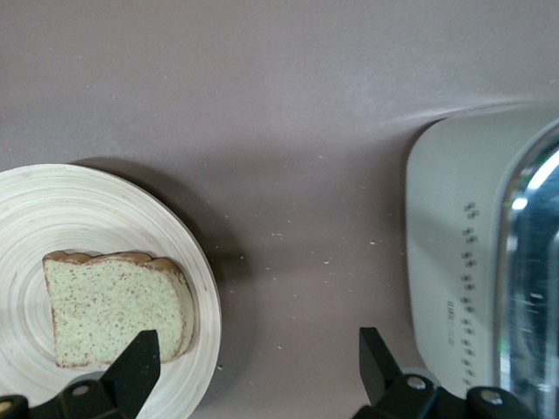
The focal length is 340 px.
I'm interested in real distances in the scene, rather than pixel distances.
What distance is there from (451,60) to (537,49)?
0.068 metres

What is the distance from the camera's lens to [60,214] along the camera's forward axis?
0.325 m

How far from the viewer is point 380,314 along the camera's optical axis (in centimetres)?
34.2

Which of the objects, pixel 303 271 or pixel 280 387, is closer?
pixel 303 271

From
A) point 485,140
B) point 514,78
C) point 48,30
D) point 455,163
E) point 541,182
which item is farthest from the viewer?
point 48,30

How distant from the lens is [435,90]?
0.290 m

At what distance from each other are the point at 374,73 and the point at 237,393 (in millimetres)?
363

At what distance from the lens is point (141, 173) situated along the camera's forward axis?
33.5cm

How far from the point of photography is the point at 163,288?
1.046 ft

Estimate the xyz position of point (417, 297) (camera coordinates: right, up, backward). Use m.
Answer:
(0.120, -0.077, -0.292)

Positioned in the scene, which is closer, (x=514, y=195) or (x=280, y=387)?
(x=514, y=195)

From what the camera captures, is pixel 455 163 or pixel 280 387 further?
pixel 280 387

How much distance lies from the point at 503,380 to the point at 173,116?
31.0cm

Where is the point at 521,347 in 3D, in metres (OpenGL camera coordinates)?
(0.107, -0.061, -0.147)

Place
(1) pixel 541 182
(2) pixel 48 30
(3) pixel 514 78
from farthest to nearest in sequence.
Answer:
(2) pixel 48 30 → (3) pixel 514 78 → (1) pixel 541 182

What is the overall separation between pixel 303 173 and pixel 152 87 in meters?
0.161

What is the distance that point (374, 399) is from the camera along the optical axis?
0.120 meters

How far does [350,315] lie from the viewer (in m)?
0.345

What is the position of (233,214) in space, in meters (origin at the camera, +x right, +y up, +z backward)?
(-0.045, -0.005, -0.334)

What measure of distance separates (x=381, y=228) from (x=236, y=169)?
149mm

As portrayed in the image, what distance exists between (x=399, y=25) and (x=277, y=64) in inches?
4.21

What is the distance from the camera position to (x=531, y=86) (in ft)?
0.927

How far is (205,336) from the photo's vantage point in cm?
32.3
